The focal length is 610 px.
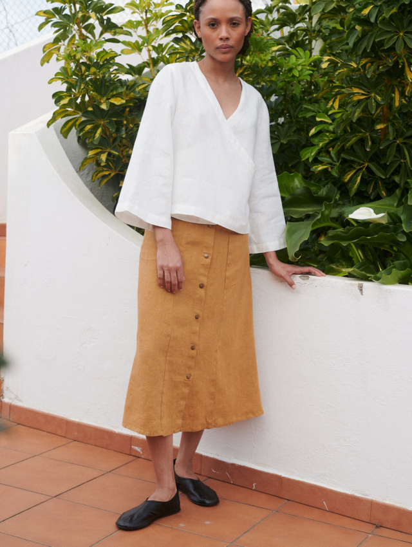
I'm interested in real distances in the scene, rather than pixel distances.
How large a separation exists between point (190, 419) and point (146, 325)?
39 cm

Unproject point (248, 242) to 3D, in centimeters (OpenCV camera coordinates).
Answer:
(15, -11, 225)

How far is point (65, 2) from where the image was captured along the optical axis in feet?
9.14

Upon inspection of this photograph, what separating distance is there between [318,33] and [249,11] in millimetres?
1067

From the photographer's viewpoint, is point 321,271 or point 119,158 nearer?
point 321,271

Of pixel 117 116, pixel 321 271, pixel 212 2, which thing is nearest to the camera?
pixel 212 2

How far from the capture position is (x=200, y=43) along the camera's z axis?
2797 mm

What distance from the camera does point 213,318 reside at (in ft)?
6.98

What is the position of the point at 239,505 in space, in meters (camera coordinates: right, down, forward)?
(0.12, 0.85, 2.25)

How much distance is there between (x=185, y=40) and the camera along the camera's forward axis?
283 cm

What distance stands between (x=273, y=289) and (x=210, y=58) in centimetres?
85

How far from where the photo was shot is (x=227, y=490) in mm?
2377

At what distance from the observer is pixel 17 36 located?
4875mm

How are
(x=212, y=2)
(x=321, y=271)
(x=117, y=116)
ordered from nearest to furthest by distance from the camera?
(x=212, y=2) → (x=321, y=271) → (x=117, y=116)

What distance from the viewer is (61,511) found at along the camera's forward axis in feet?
7.04

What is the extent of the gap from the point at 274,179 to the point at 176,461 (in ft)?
3.72

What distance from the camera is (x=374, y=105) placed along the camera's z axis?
227cm

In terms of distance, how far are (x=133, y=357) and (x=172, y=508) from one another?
680 millimetres

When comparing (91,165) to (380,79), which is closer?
(380,79)

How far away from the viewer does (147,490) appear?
2.34m

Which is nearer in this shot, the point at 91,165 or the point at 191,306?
the point at 191,306

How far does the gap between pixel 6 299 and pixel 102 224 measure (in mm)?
669

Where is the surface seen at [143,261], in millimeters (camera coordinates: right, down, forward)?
(-213, -40, 2080)
